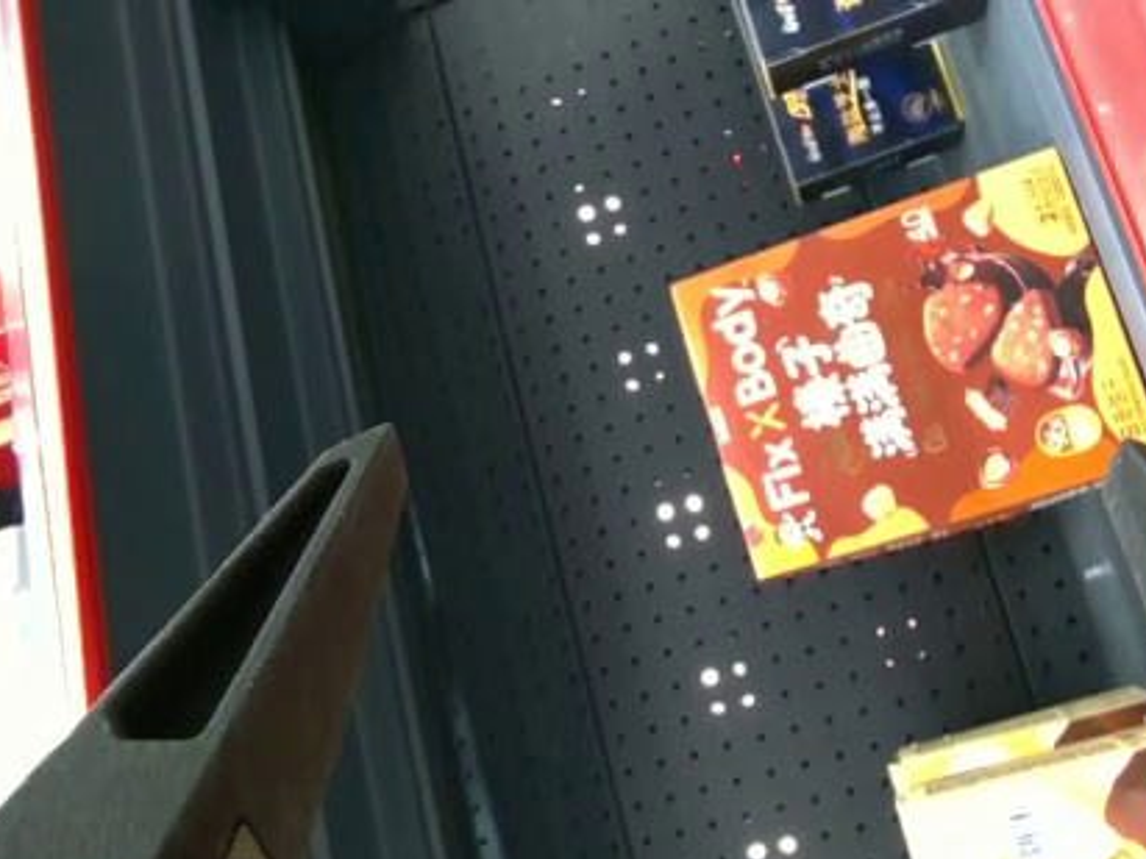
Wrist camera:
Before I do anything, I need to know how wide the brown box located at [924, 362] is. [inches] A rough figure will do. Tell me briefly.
Best guess: 7 inches.
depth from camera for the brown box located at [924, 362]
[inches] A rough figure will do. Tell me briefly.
Somewhere near 15 inches.
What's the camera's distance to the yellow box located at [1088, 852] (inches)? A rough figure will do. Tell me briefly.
Looks like 14 inches.
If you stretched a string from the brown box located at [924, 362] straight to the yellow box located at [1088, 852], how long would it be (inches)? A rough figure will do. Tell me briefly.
roughly 8 inches
